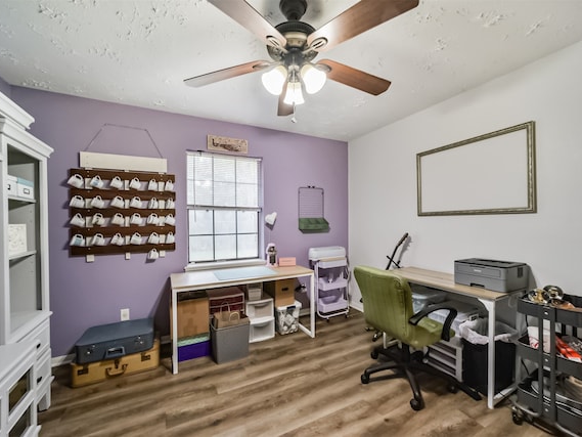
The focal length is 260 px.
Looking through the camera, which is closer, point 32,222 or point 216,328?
point 32,222

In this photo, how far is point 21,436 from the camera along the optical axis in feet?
4.43

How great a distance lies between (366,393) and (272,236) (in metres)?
1.92

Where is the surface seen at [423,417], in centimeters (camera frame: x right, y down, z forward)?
(86, 129, 168)

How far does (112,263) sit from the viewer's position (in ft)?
8.20

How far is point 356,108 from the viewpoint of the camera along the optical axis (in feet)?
8.86

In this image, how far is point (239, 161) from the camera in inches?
126

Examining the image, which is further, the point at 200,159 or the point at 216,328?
the point at 200,159

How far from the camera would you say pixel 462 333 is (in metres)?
1.92

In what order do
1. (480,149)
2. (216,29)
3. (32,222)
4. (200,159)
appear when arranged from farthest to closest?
1. (200,159)
2. (480,149)
3. (32,222)
4. (216,29)

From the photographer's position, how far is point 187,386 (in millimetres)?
2038

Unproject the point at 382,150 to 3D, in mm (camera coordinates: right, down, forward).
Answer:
(1147, -849, 3259)

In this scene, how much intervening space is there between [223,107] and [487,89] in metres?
2.39

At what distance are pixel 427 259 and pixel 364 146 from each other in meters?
1.68

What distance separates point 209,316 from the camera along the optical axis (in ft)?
8.28

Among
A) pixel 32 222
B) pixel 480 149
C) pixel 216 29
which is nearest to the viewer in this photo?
pixel 216 29

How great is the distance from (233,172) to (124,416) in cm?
238

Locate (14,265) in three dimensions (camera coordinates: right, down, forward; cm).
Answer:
(-188, 32, 181)

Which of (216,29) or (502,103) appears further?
(502,103)

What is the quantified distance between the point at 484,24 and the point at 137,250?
320 cm

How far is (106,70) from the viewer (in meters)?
1.98

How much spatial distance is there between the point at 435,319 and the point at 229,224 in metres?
2.32

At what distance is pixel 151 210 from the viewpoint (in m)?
2.62
